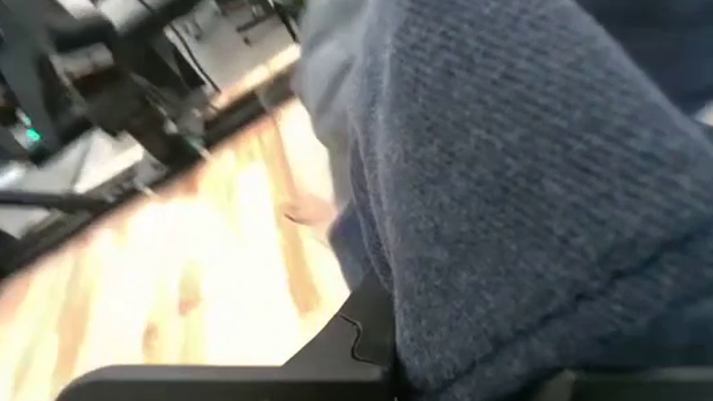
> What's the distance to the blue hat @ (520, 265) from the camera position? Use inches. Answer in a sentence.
The camera's distance to the blue hat @ (520, 265) comes out to 2.4 inches.
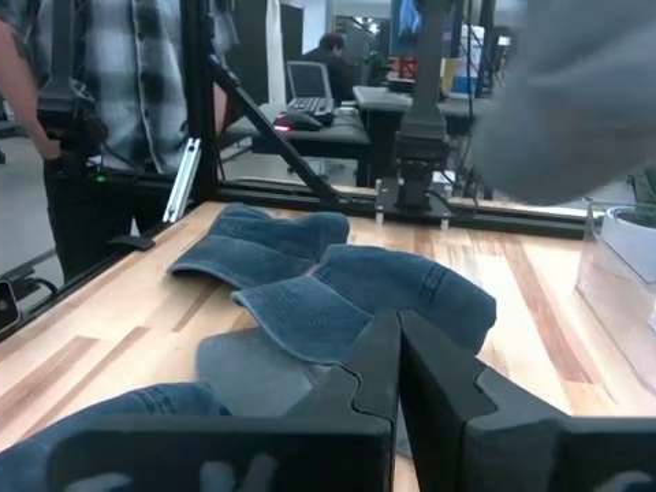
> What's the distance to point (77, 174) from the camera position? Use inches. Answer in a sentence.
The camera's distance to point (77, 174) comes out to 31.1 inches.
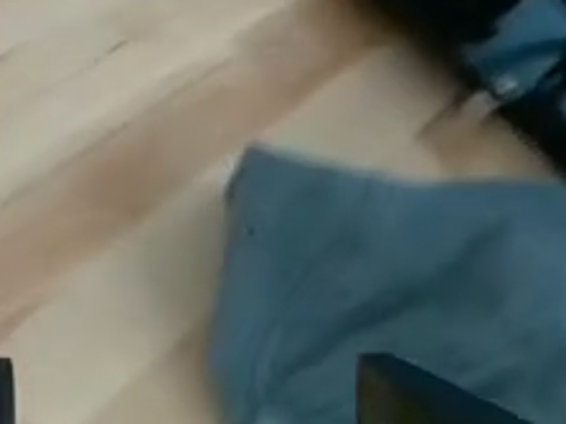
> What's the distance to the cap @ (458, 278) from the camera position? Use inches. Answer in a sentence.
The camera's distance to the cap @ (458, 278) comes out to 11.4 inches.
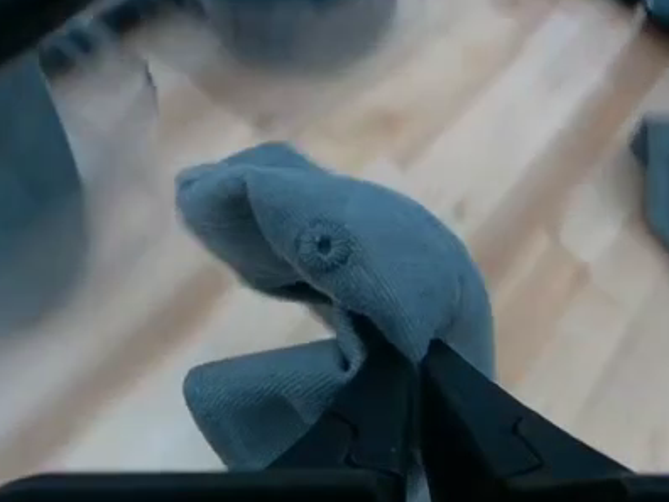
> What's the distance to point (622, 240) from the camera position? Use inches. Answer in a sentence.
The camera's distance to point (622, 240) comes out to 15.8 inches.
